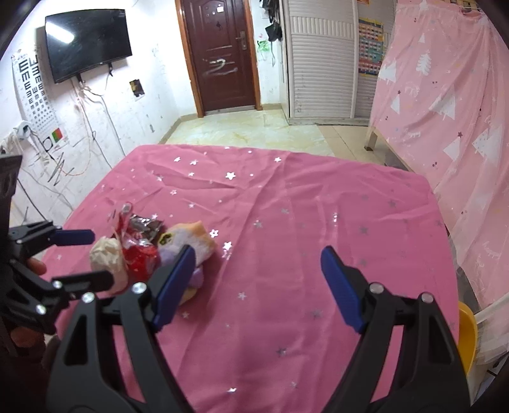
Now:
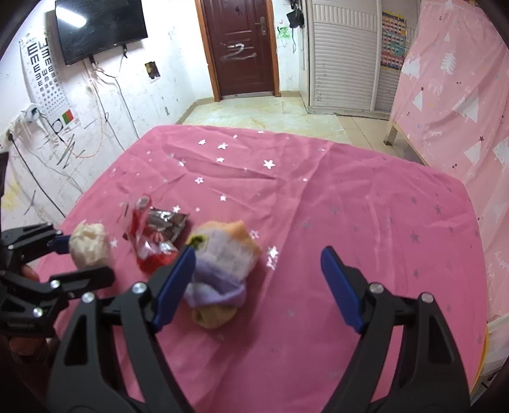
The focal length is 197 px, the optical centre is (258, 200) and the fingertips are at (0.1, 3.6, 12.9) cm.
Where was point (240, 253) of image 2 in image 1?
[197, 245]
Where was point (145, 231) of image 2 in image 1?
[128, 230]
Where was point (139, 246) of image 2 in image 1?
[124, 240]
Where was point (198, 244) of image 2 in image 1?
[167, 239]
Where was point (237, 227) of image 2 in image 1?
[196, 225]
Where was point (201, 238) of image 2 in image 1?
[169, 235]
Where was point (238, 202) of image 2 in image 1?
[203, 208]
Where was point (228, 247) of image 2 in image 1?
[188, 240]
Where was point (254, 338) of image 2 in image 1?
[211, 315]
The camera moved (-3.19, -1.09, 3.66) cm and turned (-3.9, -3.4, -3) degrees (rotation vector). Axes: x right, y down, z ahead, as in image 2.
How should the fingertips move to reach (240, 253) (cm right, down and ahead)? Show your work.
Match in image 1: (197, 245)
Lens distortion: too large to triangulate
Depth ~ 13.2 cm
Right of the camera ~ -1.3 cm
Down from the camera ~ 3.7 cm
From the fingertips = (right, down, depth) - fingertips = (-1.3, 3.7, 13.2) - (0.1, 3.6, 12.9) = (-1.4, 0.1, 0.3) cm
If I closed now, would that point be between the fingertips? yes
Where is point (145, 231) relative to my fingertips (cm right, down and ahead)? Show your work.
Match in image 1: (128, 230)
Lens distortion: large, but it has little effect on this depth
Corrected for the turn = (128, 230) rotated by (3.9, 3.4, 3) degrees = (144, 209)
Parallax in y = 209 - 231 = -22 px
Pixels from centre = 209 - 200 = 9 px
Depth = (focal length * move down - pixels from centre * move ahead) / parallax = (197 * (-1.09) - 9 * 3.66) / (-22) = (-214.73 - 32.94) / (-22) = -247.67 / (-22) = 11.3 cm
Right of the camera ~ -7.5 cm
Down from the camera ~ 2.1 cm
From the fingertips = (right, down, depth) - fingertips = (-7.5, 2.1, 11.3) - (0.1, 3.6, 12.9) = (-7.6, -1.5, -1.6) cm
If I closed now, would that point be between the fingertips? no
